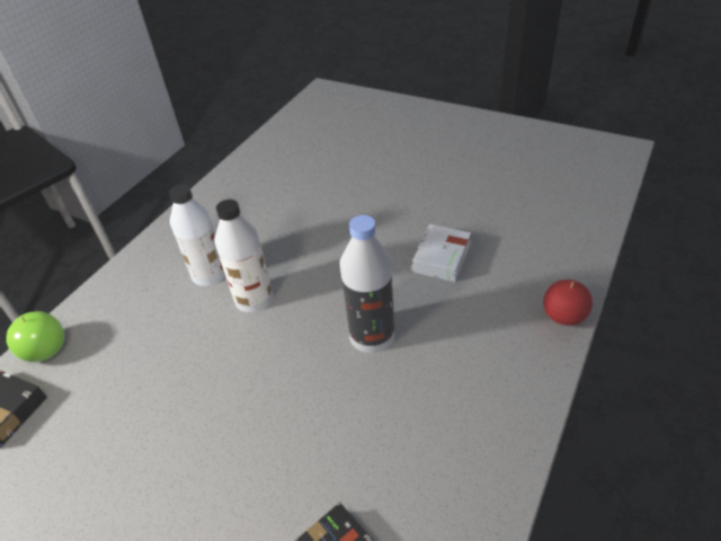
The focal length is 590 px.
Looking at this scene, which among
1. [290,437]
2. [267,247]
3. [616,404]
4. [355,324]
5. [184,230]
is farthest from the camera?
[616,404]

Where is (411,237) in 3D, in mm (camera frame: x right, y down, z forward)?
(85, -55, 977)

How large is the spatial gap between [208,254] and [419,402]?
1.270 ft

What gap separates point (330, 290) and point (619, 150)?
2.045ft

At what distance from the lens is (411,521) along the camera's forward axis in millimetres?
647

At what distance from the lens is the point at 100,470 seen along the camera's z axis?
2.352 feet

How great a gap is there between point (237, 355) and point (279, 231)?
0.866ft

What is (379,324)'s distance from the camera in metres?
0.773

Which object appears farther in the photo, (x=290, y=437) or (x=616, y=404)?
(x=616, y=404)

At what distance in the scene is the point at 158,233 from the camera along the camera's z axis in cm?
103.1

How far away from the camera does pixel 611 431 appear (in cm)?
161.2

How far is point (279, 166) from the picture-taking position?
1151mm

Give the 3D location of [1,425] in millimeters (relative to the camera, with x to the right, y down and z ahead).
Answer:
(-450, 194, 741)

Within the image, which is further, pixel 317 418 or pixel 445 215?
pixel 445 215

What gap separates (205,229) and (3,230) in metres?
2.016

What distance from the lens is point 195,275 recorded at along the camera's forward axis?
917 millimetres

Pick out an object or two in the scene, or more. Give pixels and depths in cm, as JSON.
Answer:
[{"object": "box", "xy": [442, 253], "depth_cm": 90.6}, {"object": "bottle", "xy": [195, 237], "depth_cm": 86.1}]

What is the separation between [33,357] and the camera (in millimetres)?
812
